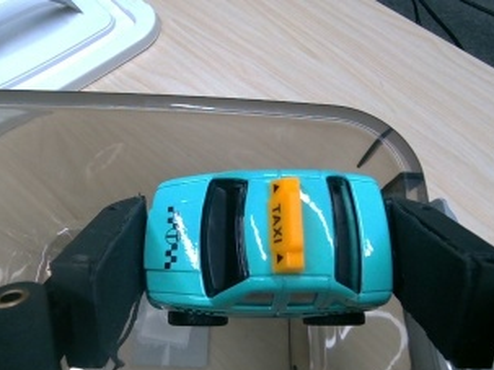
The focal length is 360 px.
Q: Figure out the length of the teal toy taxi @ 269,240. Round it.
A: 6 cm
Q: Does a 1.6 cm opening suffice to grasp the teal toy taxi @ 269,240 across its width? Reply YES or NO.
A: NO
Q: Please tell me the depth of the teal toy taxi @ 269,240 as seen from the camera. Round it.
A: 8 cm
